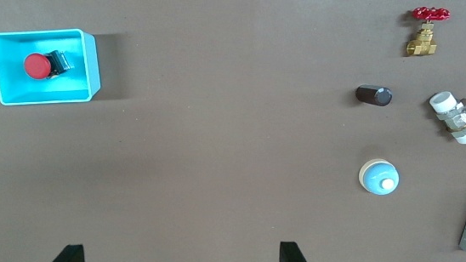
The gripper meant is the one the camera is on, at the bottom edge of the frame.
lateral correction for the red button @ (36, 63): Left.
wrist cam up-down from the gripper's centerline to the red button @ (36, 63): Up by 12.6 cm.
